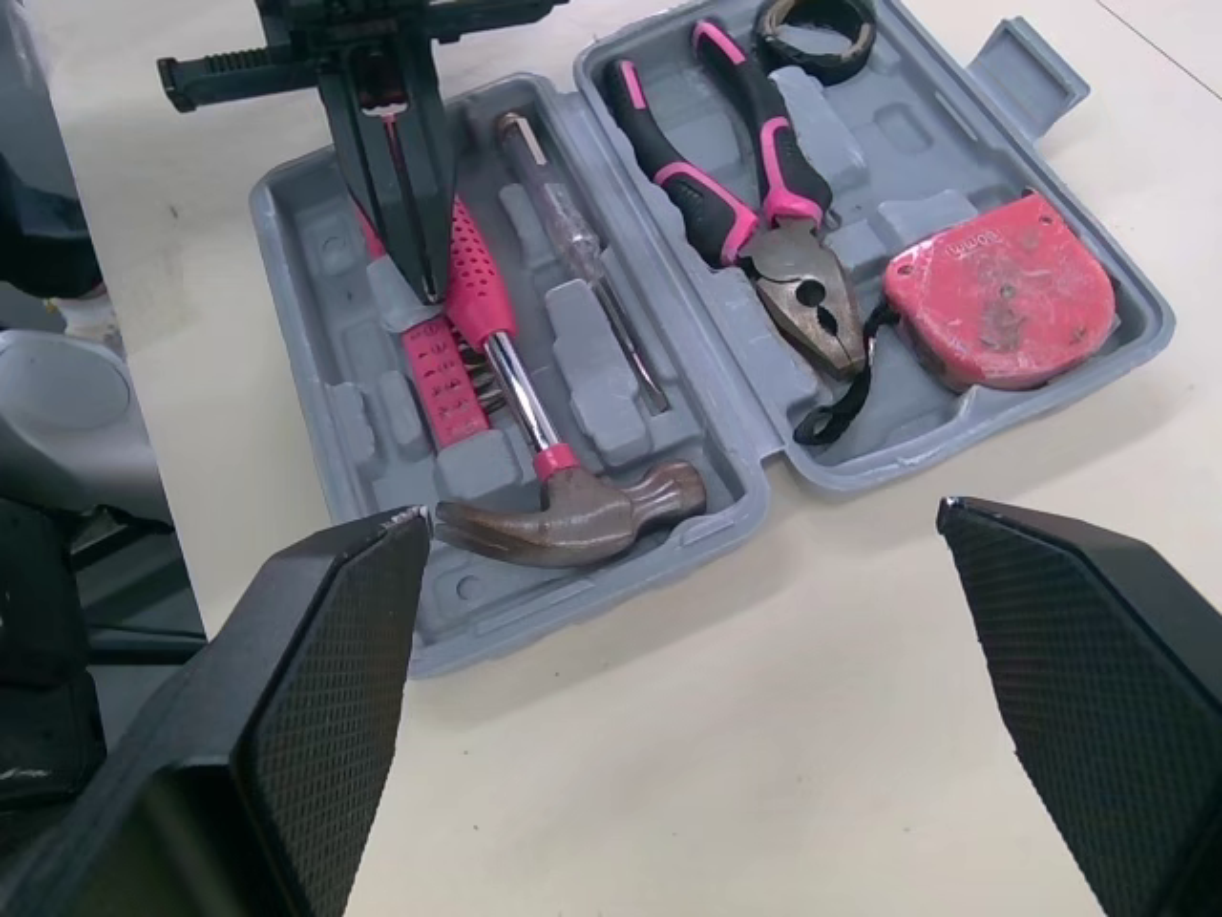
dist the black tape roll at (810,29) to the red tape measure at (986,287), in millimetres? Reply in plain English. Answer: From the black tape roll at (810,29) to the red tape measure at (986,287) it is 135 millimetres.
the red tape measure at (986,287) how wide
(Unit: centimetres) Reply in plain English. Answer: The real width of the red tape measure at (986,287) is roughly 6.2 centimetres.
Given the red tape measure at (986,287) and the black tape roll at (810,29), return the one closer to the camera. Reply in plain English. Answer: In the depth comparison of the red tape measure at (986,287) and the black tape roll at (810,29), the closer one is the red tape measure.
